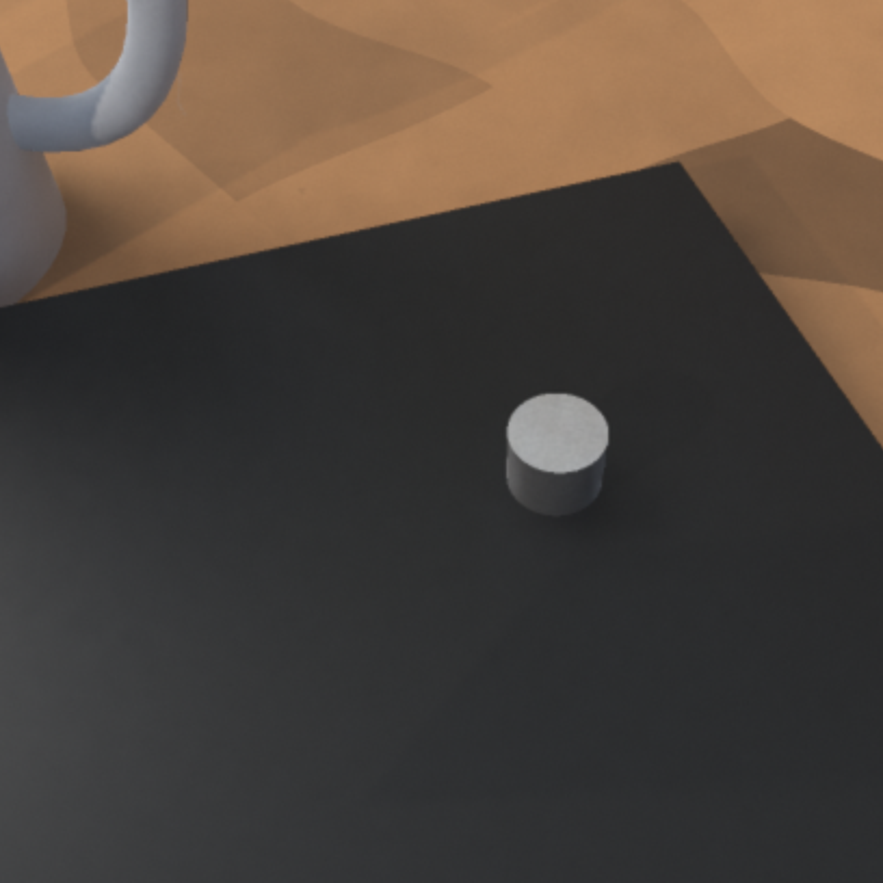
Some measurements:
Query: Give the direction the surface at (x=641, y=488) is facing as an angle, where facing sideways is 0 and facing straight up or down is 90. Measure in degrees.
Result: 90 degrees.
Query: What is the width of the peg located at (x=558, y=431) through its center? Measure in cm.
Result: 1.5 cm.
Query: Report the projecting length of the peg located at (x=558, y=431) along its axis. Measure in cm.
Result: 1.1 cm.
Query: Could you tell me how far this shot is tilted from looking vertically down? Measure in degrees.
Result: 38 degrees.
